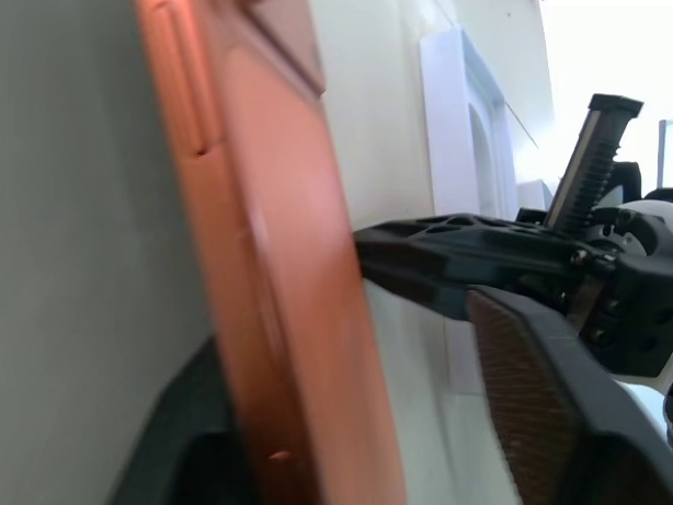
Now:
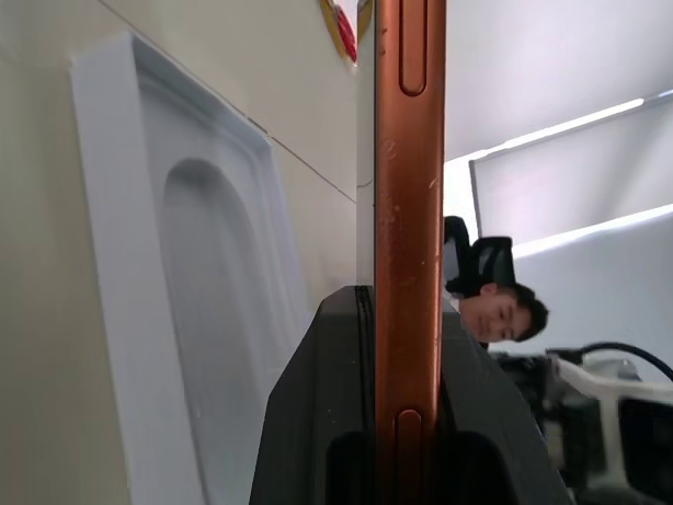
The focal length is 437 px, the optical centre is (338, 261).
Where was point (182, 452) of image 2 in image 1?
hidden
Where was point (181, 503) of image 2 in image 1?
hidden
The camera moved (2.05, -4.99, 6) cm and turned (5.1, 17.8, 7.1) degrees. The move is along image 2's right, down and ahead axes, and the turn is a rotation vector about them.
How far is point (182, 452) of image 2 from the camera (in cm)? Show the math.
Same point in image 1: hidden, so can't triangulate
Depth by eye ≈ 12.0 cm
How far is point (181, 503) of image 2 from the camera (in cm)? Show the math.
Same point in image 1: hidden, so can't triangulate
Depth by eye ≈ 11.6 cm
